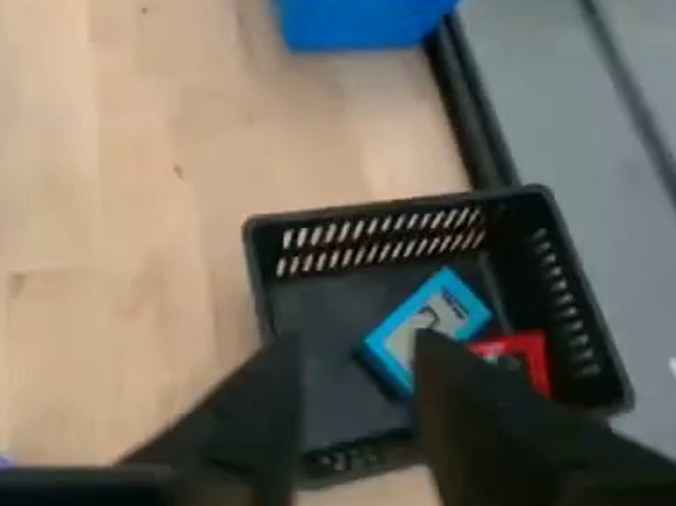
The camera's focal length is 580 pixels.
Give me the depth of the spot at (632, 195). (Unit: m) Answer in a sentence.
The spot at (632, 195) is at a depth of 1.464m.
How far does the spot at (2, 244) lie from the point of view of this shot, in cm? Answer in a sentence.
Seen from the camera, the spot at (2, 244) lies at a depth of 24.5cm.
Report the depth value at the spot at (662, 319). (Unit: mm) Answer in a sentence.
Along the camera's viewing axis, the spot at (662, 319) is 1345mm out.
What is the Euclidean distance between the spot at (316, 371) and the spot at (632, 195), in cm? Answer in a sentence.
Measured point to point, the spot at (316, 371) and the spot at (632, 195) are 142.3cm apart.
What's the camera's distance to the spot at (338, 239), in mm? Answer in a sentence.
The distance from the camera to the spot at (338, 239) is 251mm.
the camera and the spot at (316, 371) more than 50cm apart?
Nope.
